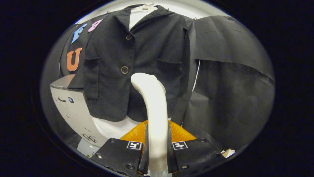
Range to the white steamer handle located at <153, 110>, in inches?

4.6

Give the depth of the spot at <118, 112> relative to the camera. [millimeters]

220

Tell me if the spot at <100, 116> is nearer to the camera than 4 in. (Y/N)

N

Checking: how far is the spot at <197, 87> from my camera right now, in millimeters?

823

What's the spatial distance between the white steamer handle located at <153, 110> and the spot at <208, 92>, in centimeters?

73.4

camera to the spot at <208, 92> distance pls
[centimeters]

66.2

